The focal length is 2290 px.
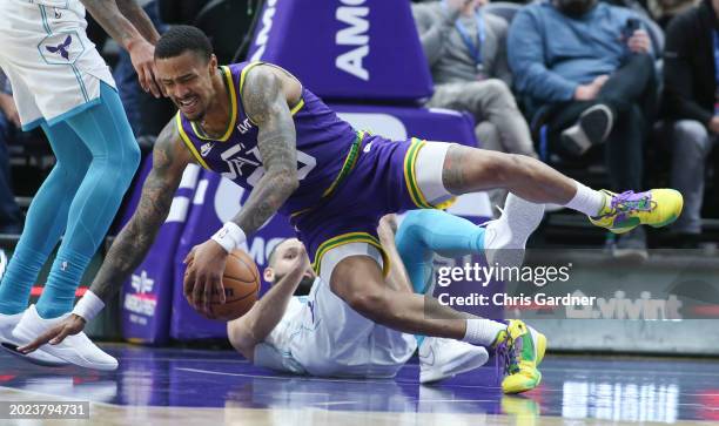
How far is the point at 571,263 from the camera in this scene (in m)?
13.5

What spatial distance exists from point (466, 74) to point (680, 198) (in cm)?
524

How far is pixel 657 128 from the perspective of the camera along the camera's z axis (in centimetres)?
1508

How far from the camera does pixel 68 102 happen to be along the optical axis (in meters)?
10.1

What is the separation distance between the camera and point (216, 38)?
14497mm

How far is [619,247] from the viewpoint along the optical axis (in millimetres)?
13971

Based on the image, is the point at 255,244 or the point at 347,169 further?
the point at 255,244

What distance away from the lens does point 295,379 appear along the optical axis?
10.3 m

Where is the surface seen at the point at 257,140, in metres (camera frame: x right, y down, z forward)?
(-0.41, -0.29, 9.24)

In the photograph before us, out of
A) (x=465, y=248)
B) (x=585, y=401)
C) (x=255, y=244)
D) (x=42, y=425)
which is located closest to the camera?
(x=42, y=425)

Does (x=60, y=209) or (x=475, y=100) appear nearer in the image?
(x=60, y=209)

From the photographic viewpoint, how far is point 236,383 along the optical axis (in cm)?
974

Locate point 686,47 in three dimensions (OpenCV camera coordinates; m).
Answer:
(2.15, -1.09, 15.04)

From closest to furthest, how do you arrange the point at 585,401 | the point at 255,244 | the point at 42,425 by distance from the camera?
the point at 42,425
the point at 585,401
the point at 255,244

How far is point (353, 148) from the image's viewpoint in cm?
1003

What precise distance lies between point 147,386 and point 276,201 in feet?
3.38

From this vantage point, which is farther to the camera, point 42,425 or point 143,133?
point 143,133

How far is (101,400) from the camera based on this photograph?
836 cm

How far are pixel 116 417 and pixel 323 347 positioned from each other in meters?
2.87

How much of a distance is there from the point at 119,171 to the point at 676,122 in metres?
5.50

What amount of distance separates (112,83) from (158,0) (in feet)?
14.1

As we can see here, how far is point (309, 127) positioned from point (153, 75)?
2.35ft

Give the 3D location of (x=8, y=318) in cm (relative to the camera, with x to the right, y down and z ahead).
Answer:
(-158, 48, 1028)
